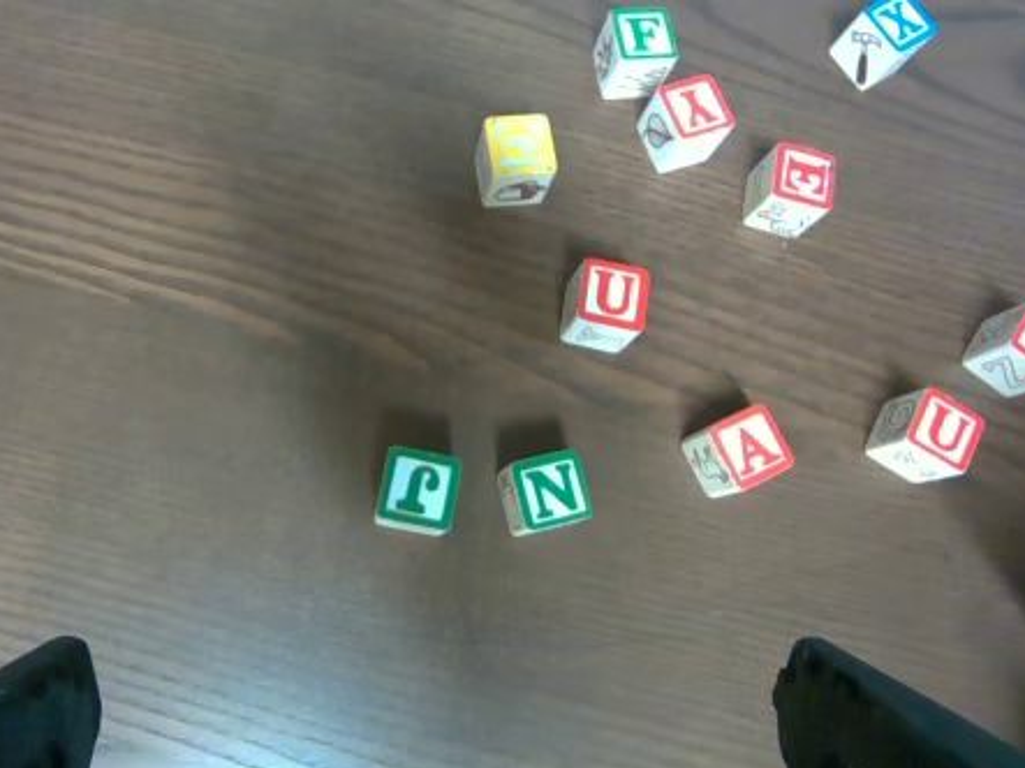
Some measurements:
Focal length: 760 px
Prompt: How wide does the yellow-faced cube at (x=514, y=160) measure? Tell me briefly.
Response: About 3.7 centimeters, judging by the image.

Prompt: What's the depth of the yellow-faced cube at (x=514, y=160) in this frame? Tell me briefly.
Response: Roughly 34.6 centimeters.

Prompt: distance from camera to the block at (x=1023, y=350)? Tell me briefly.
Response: It's about 34.5 centimeters away.

